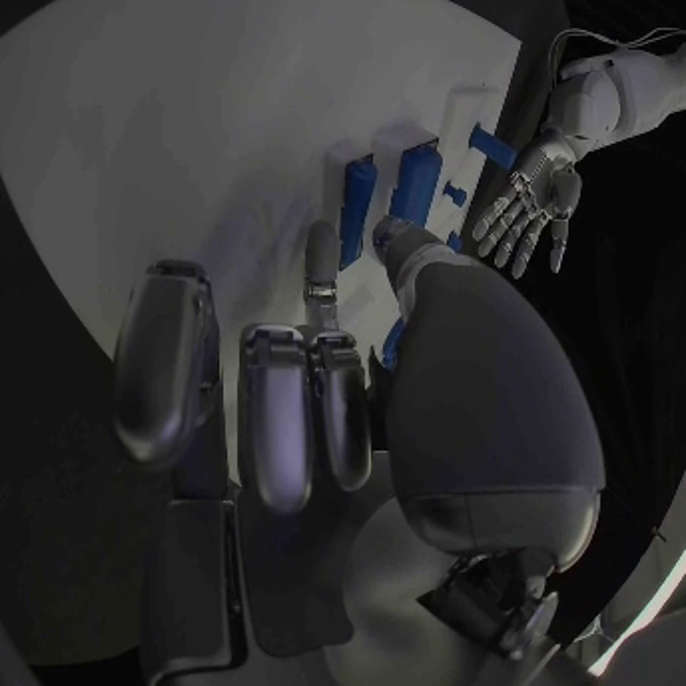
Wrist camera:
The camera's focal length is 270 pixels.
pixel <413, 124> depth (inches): 5.6
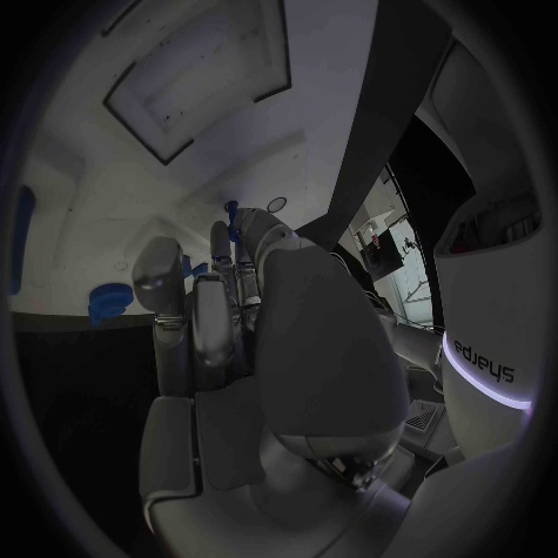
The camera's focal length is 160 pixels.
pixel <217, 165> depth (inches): 3.7
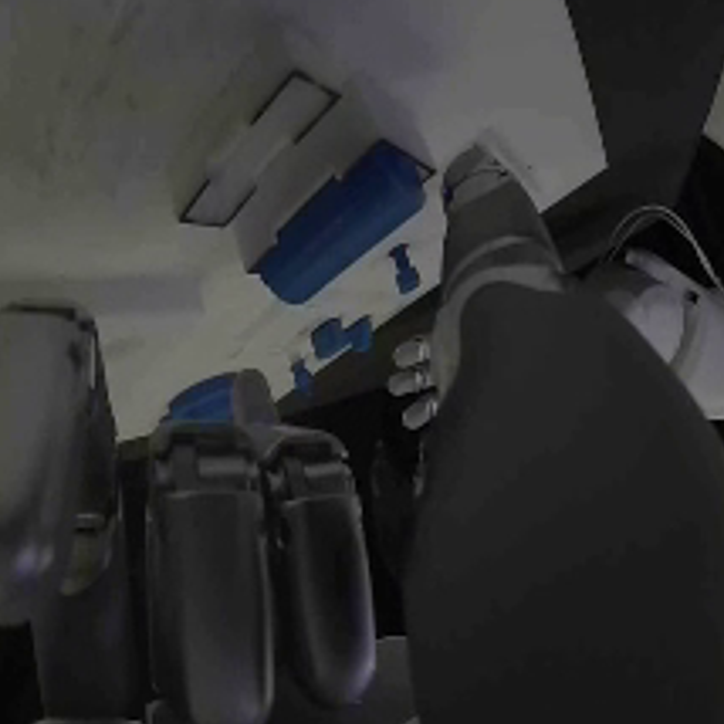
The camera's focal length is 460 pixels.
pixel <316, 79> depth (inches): 4.3
